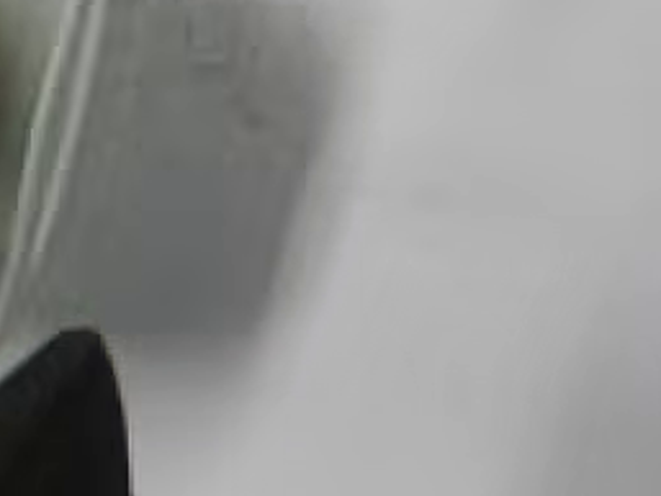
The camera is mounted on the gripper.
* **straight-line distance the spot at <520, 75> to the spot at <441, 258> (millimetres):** 60
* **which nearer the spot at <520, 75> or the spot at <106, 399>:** spot at <106, 399>
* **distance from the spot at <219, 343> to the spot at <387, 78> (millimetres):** 94
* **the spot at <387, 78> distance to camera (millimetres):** 380
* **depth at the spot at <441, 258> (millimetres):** 380
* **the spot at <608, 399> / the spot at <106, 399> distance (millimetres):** 278
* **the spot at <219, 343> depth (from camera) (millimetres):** 388
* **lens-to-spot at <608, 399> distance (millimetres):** 377
